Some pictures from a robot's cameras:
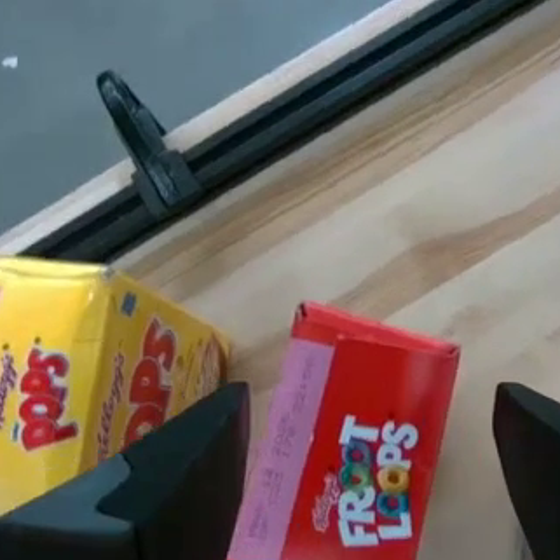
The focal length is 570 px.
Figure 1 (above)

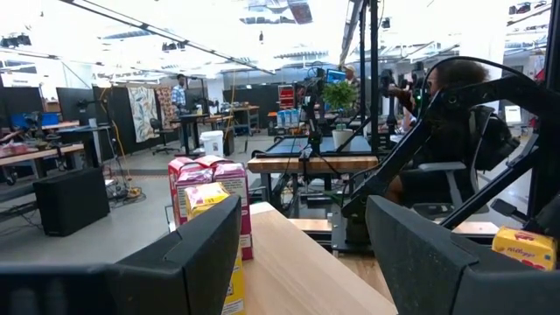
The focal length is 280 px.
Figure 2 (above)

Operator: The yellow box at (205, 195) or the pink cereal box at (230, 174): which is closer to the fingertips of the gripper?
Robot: the yellow box
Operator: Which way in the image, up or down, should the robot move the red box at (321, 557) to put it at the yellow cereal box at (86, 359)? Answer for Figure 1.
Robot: up
